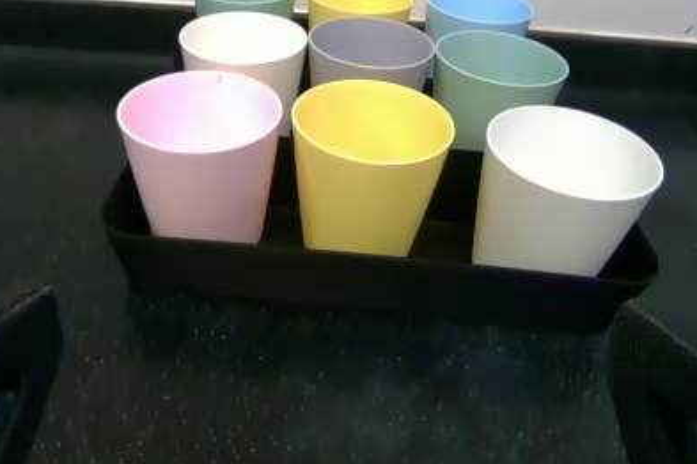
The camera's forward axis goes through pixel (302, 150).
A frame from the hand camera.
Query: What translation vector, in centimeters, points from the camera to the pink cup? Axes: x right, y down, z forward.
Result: (-5.3, -1.8, 29.4)
